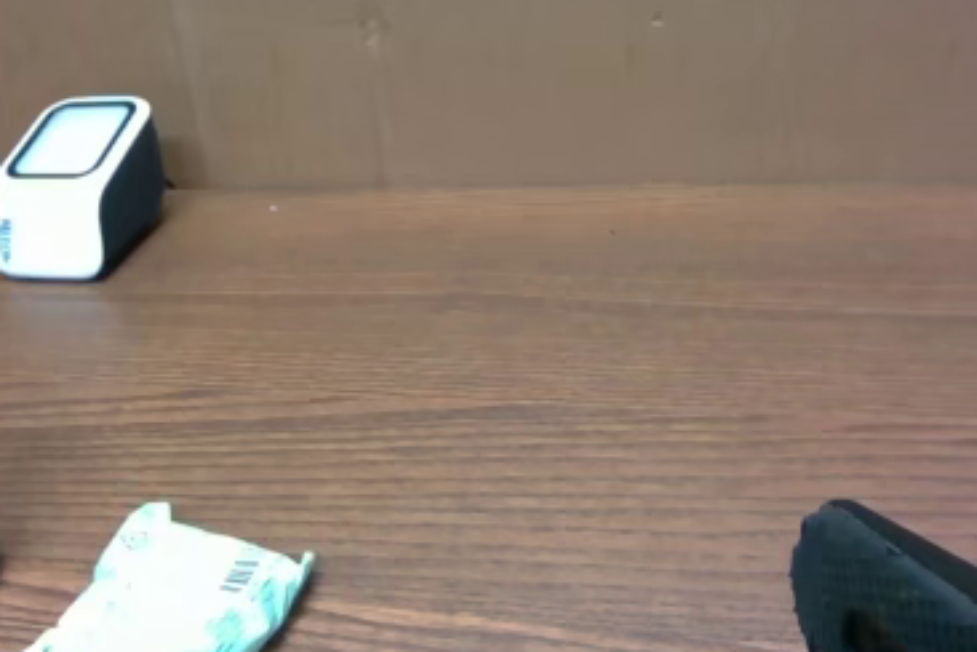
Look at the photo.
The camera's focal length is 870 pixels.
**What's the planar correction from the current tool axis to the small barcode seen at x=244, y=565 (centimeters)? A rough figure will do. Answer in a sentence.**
The in-plane displacement from the gripper axis to the small barcode seen at x=244, y=565 amounts to 5 cm left and 17 cm down.

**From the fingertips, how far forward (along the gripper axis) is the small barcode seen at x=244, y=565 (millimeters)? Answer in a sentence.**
In the pointing direction, the distance still to close between the jaws and the small barcode seen at x=244, y=565 is 158 mm.

